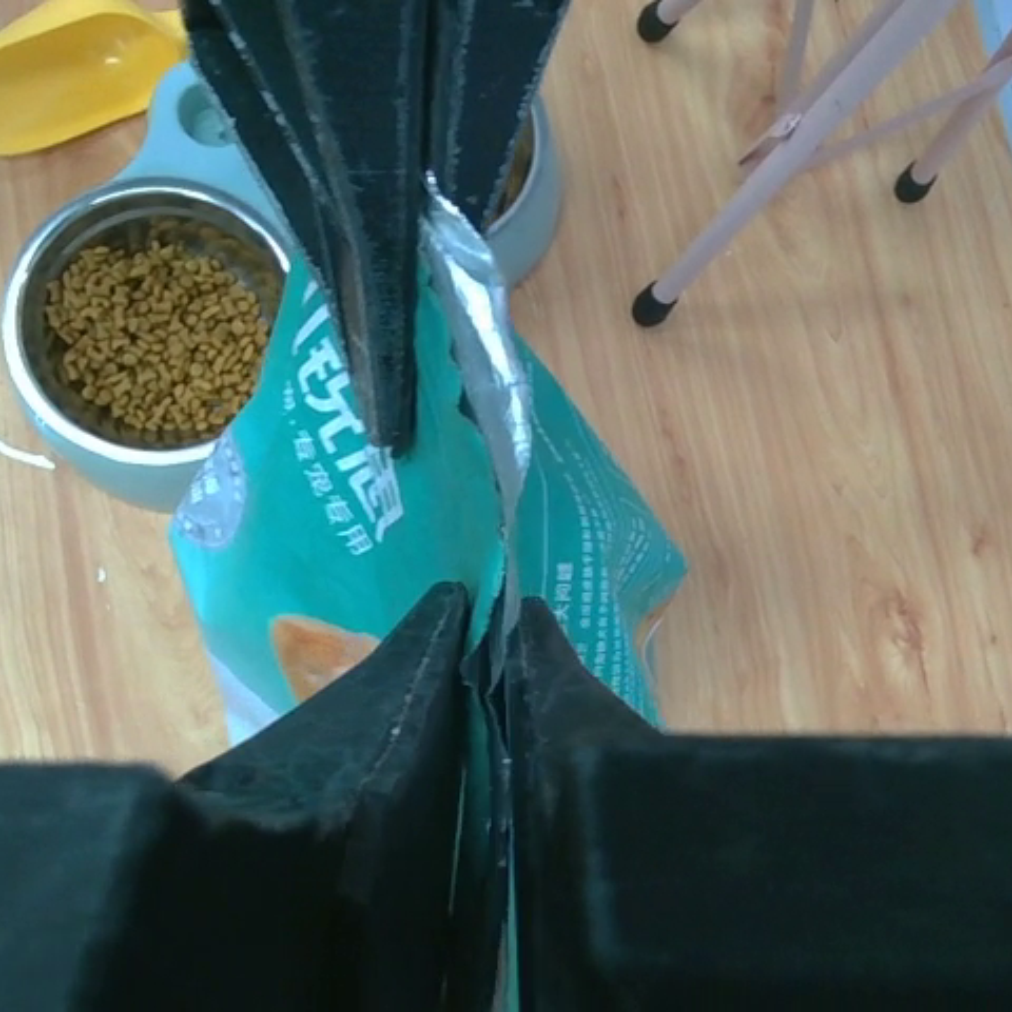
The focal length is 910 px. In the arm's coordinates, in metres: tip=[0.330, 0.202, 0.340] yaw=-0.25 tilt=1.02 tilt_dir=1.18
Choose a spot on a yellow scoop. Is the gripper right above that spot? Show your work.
Yellow scoop: pixel (62, 74)
Spot straight below the gripper: (486, 610)
Offset right in the picture ≈ -0.156 m
Offset up in the picture ≈ 0.259 m
Picture right, in the arm's axes = (cos(yaw), sin(yaw)) = (cos(-0.25), sin(-0.25)) = (0.969, -0.247)
Picture up, in the arm's axes = (-sin(yaw), cos(yaw)) = (0.247, 0.969)
Move = offset right × picture right + offset up × picture up = -0.156 × (0.969, -0.247) + 0.259 × (0.247, 0.969) = (-0.087, 0.290) m
Target = tip + move = (0.330, 0.202) + (-0.087, 0.290) = (0.243, 0.492) m
Distance to move = √((-0.087)² + 0.290²) = 0.303 m
Lined up (within 0.02 m)? 0.303 ≥ 0.02, so no
